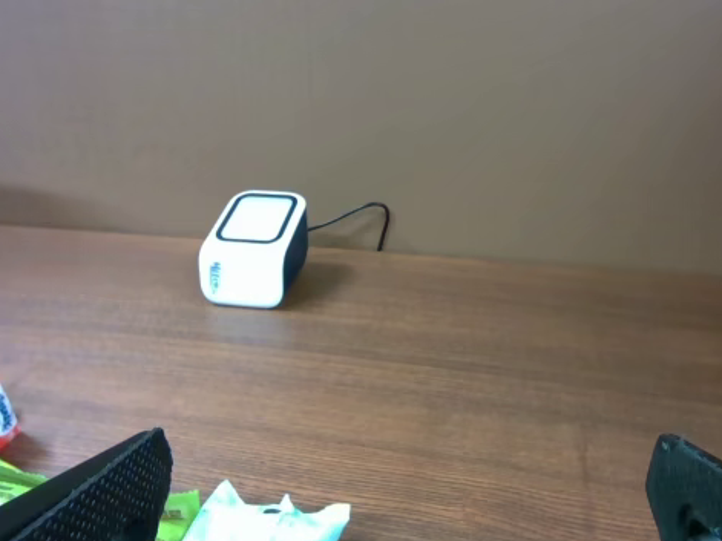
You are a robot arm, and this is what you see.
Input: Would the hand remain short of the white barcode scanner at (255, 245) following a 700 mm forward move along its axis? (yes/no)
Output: no
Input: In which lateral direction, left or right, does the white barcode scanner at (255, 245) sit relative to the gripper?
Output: left
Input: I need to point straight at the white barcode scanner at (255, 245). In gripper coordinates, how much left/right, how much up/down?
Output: left 155 mm, down 107 mm
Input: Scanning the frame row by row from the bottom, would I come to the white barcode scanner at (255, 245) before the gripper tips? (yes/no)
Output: no
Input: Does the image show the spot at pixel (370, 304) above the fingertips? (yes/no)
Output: yes
